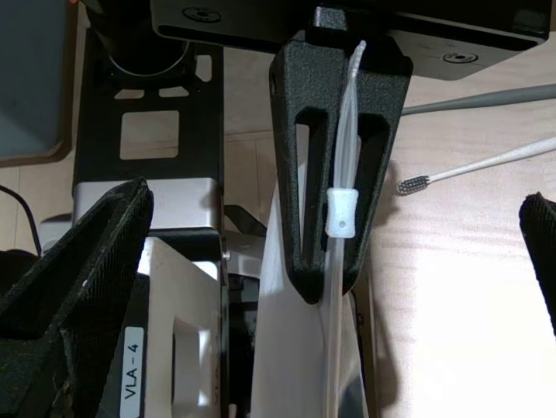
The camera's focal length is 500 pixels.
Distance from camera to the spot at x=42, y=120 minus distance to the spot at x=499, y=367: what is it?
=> Around 37.5 inches deeper.
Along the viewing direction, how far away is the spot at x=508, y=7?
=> I'd say 5.9 inches.
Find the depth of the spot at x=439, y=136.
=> I'd say 16.2 inches.
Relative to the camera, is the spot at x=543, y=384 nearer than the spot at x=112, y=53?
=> yes
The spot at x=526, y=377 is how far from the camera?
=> 13.7 inches.
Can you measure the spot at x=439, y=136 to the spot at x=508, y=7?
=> About 10.6 inches apart.
